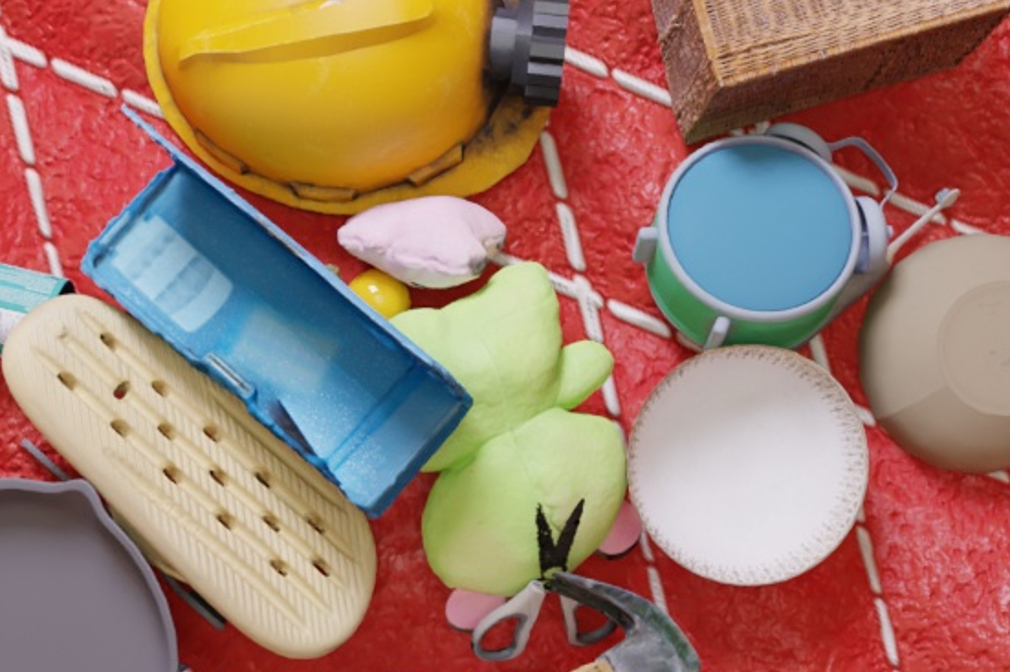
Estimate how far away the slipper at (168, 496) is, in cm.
99.2
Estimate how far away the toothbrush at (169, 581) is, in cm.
102.2
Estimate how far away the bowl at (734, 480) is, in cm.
101.4
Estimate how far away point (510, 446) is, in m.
0.935
